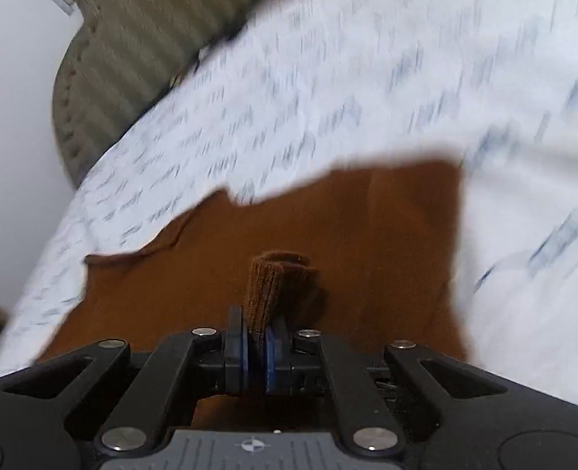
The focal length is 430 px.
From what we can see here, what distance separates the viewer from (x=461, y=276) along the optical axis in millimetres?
171

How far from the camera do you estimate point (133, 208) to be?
0.500m

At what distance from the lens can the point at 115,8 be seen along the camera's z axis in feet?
3.509

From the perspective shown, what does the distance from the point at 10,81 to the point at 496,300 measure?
51.96 inches

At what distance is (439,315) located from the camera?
0.163 m

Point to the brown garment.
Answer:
(274, 283)

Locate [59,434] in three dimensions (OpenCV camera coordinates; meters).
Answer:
(-0.034, 0.031, 0.053)

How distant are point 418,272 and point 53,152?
122.8 cm

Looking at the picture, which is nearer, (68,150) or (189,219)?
(189,219)

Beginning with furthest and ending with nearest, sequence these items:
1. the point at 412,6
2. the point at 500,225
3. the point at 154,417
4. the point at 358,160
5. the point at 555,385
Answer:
the point at 412,6
the point at 358,160
the point at 500,225
the point at 555,385
the point at 154,417

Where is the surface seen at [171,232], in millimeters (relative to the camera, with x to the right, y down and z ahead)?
(-107, -2, 380)

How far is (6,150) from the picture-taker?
1039 mm

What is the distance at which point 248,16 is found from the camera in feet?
4.148

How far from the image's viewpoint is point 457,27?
287 millimetres

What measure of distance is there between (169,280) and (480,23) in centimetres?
31.2

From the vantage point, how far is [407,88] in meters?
0.289

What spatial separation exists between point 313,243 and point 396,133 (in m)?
0.095

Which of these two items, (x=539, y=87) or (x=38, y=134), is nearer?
(x=539, y=87)
